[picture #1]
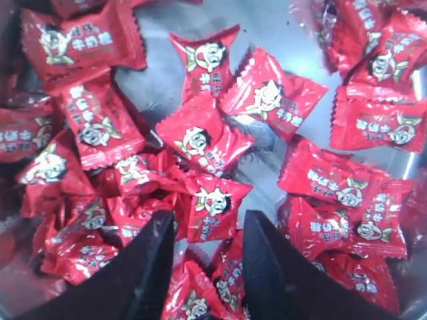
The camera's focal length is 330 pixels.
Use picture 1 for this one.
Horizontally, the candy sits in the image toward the right.
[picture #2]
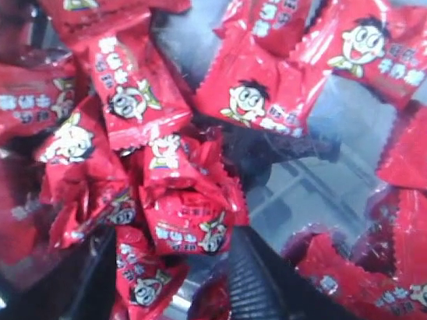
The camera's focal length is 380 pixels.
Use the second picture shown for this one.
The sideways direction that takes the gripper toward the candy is left.
